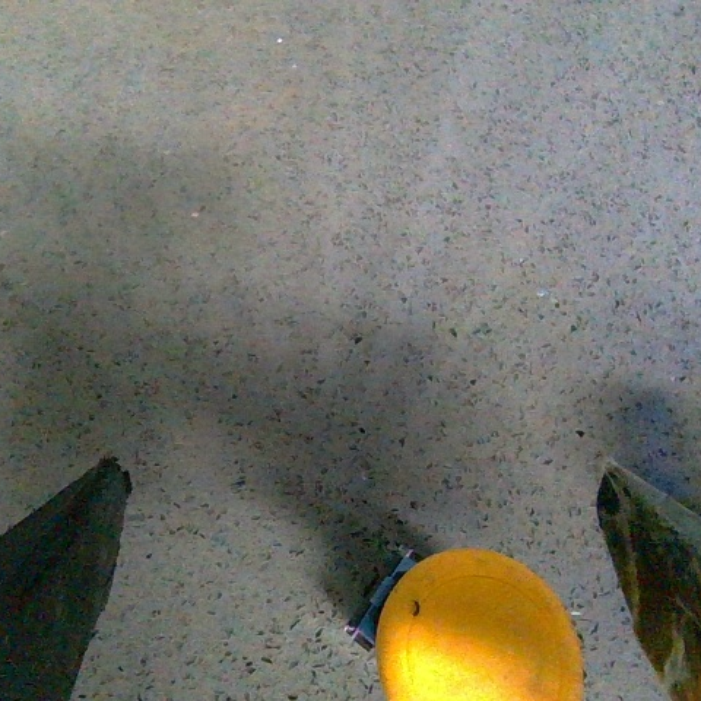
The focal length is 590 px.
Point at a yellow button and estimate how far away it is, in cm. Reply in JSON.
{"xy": [479, 627], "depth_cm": 10.7}
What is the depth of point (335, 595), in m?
0.18
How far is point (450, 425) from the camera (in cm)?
20.5
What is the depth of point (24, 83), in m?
0.29
